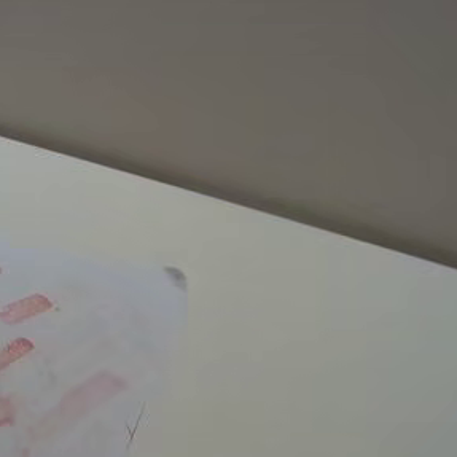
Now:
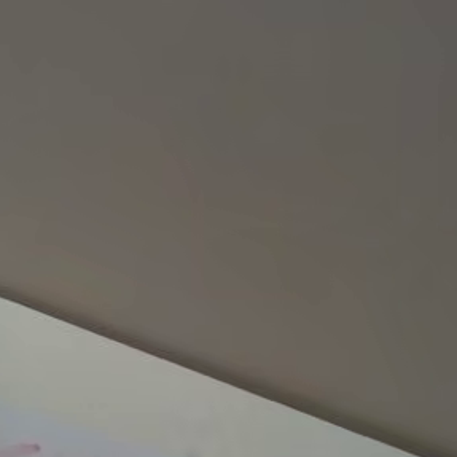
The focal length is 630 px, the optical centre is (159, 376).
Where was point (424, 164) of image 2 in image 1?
out of view
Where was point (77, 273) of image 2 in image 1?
[27, 78]
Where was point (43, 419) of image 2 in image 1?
[2, 241]
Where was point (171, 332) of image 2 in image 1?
[139, 140]
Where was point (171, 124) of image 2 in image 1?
out of view
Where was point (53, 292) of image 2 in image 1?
[3, 107]
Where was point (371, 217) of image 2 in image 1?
out of view
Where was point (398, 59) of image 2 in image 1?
out of view
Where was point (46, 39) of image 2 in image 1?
out of view
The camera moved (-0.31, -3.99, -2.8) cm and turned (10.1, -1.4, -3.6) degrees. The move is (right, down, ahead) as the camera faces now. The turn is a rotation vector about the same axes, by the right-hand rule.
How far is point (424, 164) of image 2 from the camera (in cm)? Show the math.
Match in image 1: out of view, so can't triangulate
Depth by eye ~ 25.5 cm
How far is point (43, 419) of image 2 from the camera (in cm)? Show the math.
Match in image 1: (2, 241)
Lens distortion: small
Corrected for the turn = (2, 241) rotated by (-10.1, 1.4, 3.6) degrees = (27, 346)
Disparity in y = 346 - 419 = -73 px
Pixels from centre = 346 - 376 = -30 px
Depth = (focal length * move down - pixels from centre * move ahead) / disparity = (630 * (-3.99) - (-30) * (-2.8)) / (-73) = (-2513.7 - 84) / (-73) = -2597.7 / (-73) = 35.6 cm
